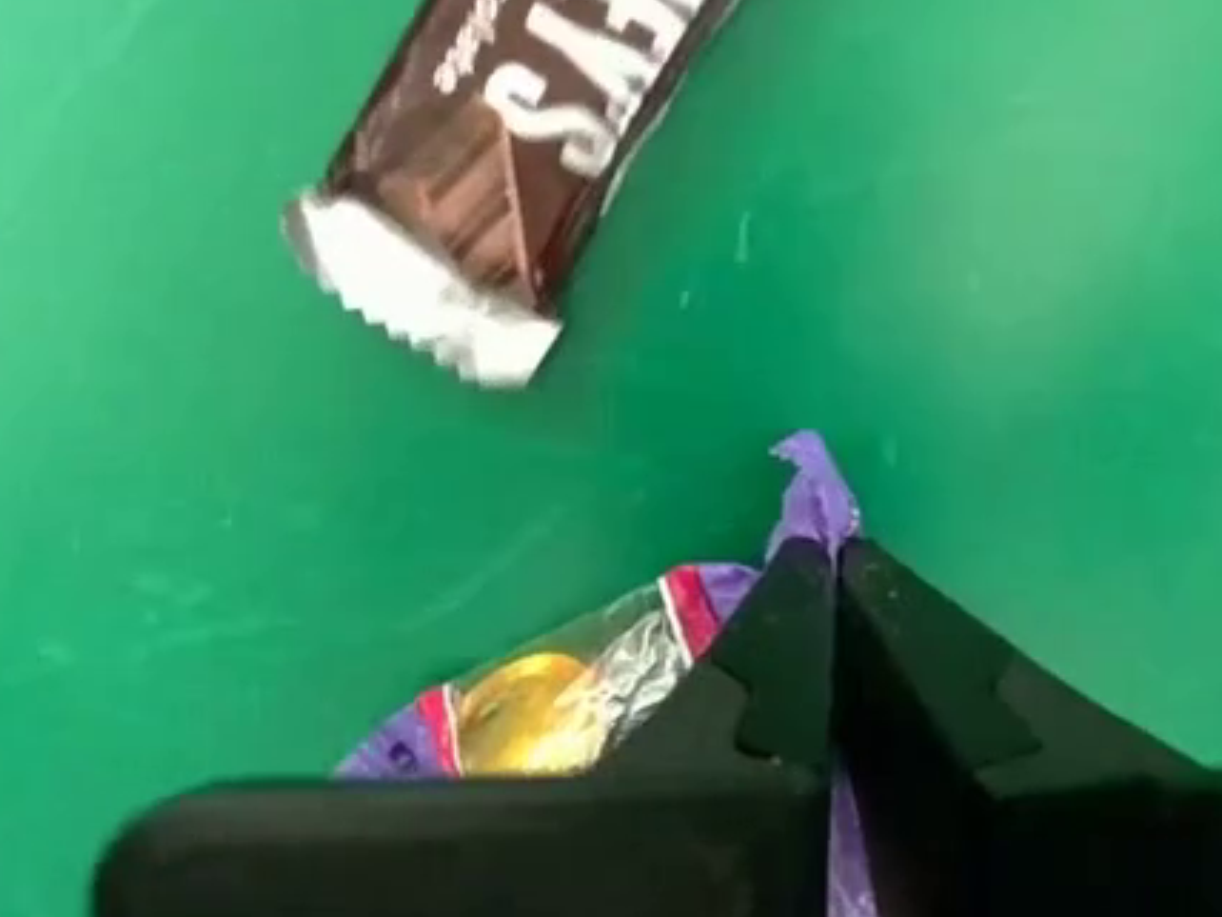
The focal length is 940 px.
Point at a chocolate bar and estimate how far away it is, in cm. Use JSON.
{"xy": [572, 12], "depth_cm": 9.5}
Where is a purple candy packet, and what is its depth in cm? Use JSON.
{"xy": [546, 707], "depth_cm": 11.7}
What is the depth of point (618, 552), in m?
0.117
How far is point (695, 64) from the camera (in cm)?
10.4
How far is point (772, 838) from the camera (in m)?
0.035
